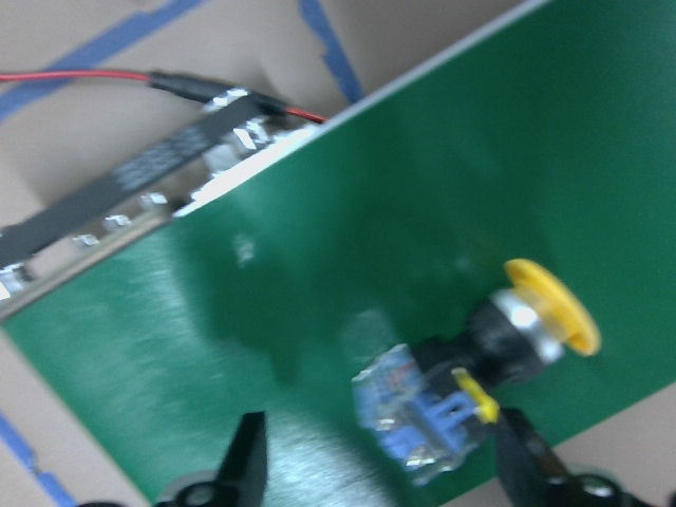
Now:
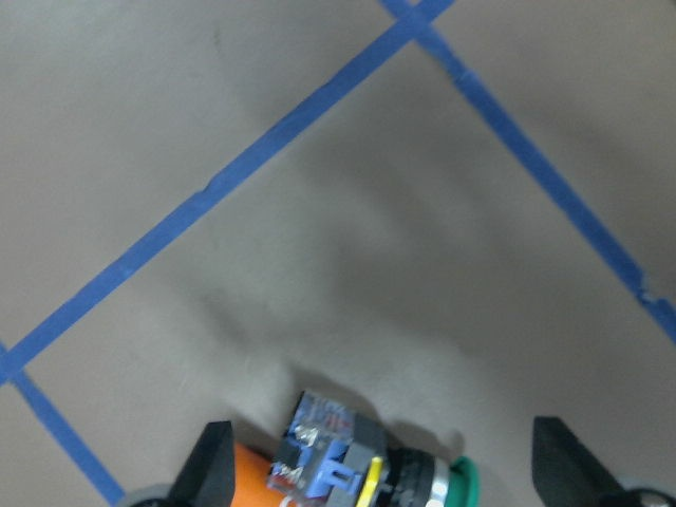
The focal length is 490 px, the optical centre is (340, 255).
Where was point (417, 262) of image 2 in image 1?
out of view
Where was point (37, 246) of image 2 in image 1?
out of view
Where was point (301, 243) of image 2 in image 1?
out of view
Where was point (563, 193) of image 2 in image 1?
out of view
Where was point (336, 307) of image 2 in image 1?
out of view
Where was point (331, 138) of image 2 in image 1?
out of view
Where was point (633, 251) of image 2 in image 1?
[26, 436]
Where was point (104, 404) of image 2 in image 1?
out of view
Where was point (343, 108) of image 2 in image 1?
out of view
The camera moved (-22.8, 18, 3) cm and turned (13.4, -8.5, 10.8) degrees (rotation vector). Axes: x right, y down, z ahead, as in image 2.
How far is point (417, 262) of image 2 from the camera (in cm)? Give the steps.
Match in image 1: out of view, so can't triangulate
Depth ≈ 21.6 cm
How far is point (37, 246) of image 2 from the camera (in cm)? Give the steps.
Match in image 1: out of view, so can't triangulate
Depth ≈ 22.3 cm
